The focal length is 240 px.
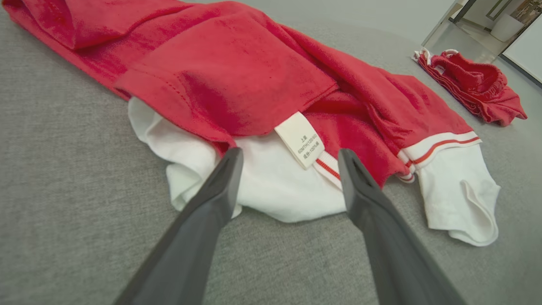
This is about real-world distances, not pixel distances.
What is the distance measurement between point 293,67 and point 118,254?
0.449ft

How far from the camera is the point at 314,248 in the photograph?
0.426 ft

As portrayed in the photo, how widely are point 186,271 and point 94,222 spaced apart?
6.8 centimetres

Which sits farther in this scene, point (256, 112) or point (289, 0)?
point (289, 0)

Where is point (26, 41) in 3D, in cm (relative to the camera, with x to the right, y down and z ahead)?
(-16.0, -7.3, 15.0)

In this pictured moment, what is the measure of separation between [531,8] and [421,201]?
195.34 inches

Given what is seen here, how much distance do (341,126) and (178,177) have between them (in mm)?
121

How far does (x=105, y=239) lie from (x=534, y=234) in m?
0.361

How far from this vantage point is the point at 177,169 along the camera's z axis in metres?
0.110

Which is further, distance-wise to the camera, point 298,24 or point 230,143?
point 298,24

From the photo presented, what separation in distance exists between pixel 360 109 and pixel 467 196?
0.124 metres

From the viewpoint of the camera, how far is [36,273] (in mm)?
89

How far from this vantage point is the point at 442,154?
20.8cm

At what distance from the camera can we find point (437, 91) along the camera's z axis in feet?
1.079

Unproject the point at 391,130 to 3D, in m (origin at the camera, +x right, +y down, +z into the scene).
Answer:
(0.090, -0.016, 0.170)

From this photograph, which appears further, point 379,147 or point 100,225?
point 379,147

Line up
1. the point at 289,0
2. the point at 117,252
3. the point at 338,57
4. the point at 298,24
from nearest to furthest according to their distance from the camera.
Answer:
1. the point at 117,252
2. the point at 338,57
3. the point at 298,24
4. the point at 289,0

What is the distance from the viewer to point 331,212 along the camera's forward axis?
0.138 m

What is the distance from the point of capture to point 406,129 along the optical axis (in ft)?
0.562

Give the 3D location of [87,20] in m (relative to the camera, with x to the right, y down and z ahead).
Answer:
(-0.107, -0.077, 0.135)

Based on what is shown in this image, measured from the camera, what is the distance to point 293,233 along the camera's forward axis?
5.14 inches

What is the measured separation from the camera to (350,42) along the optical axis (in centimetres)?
33.3

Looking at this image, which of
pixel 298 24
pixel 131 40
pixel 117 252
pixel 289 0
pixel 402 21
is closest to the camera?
pixel 117 252
